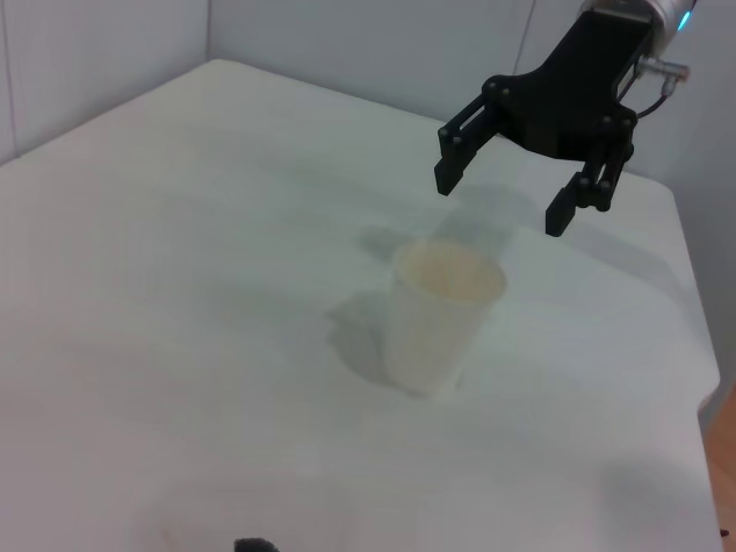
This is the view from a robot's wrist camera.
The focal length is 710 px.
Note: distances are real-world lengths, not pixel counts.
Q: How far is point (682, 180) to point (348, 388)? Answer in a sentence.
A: The estimated distance from point (348, 388) to point (682, 180) is 62 cm.
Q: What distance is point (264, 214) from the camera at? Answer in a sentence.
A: From where the picture was taken, point (264, 214) is about 62 cm away.
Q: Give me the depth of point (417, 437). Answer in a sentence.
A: Point (417, 437) has a depth from the camera of 42 cm.
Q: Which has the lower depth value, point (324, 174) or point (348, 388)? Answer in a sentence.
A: Checking point (324, 174) against point (348, 388), the one with less depth is point (348, 388).
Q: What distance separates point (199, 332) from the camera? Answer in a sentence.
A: By my estimate, point (199, 332) is 47 cm from the camera.
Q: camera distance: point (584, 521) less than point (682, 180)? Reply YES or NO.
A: YES.
